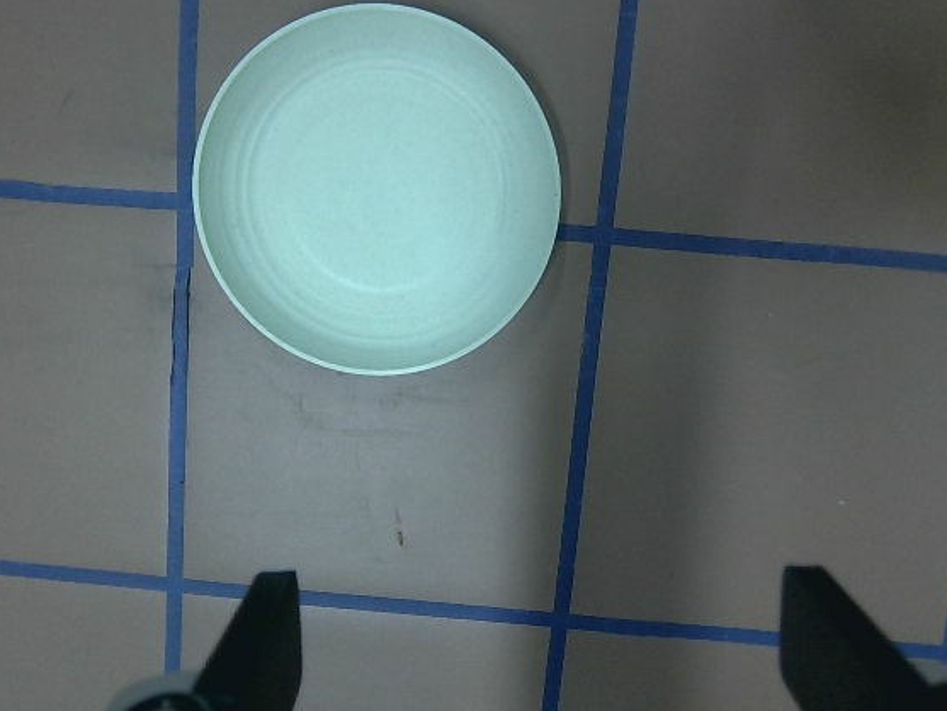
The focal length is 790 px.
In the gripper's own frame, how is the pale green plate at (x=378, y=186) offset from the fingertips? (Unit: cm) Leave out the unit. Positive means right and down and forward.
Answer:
(-6.7, -9.4, 30.0)
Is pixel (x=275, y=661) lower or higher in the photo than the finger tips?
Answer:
Lower
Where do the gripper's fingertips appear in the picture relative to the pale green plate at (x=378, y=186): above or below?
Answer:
Below
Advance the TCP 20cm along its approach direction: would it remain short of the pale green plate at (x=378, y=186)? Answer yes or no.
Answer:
Yes
